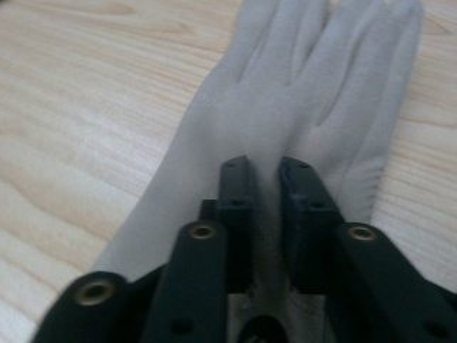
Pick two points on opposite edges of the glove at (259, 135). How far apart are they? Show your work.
Actual span: about 7.7 cm
Opposite edges: (192, 101), (374, 195)
Span in pixels = sqrt((374 - 192)^2 + (195 - 101)^2) = 205 px
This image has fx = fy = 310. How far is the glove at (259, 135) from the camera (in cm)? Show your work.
Distance from the camera = focal length * actual span / span in pixels = 310 * 7.7 / 205 = 11.6 cm
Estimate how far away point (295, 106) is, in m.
0.12
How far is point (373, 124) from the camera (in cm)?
11.8
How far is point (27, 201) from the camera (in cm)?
11.5
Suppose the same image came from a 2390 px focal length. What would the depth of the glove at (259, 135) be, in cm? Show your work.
Distance from the camera = focal length * actual span / span in pixels = 2390 * 7.7 / 205 = 89.8 cm
